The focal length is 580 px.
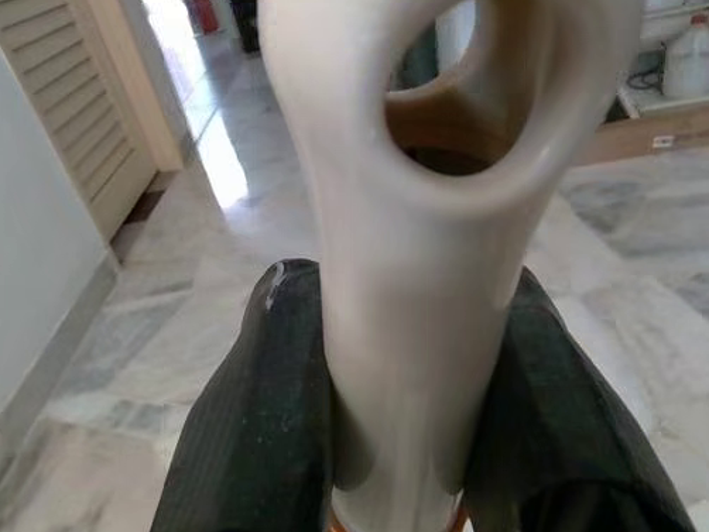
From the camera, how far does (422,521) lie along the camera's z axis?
0.084 m

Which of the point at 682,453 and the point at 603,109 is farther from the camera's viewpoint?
the point at 682,453

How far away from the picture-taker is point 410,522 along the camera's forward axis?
8.3 cm

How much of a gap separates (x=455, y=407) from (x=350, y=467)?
17mm

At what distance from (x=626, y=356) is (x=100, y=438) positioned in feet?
3.245

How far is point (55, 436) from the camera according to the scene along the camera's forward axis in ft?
3.737

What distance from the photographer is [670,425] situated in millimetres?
909

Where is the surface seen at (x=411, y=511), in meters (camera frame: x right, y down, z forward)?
(0.008, 0.034, 0.081)

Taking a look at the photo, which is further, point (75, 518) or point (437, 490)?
point (75, 518)

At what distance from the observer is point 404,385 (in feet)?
0.208

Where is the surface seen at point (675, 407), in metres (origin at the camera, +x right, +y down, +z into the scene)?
(0.515, 0.226, 0.930)

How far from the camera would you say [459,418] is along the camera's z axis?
0.227 feet

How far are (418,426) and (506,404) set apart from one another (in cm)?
1.2

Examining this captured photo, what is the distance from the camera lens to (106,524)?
3.114 feet

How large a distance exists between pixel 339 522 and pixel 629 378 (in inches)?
40.59

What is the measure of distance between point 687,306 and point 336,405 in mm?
1202

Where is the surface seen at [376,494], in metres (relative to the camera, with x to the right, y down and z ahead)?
(0.003, 0.030, 0.077)

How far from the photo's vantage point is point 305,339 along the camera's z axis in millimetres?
69

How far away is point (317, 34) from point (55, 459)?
1232 mm

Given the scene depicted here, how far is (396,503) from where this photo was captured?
0.078 metres

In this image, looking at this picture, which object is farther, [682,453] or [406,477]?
[682,453]
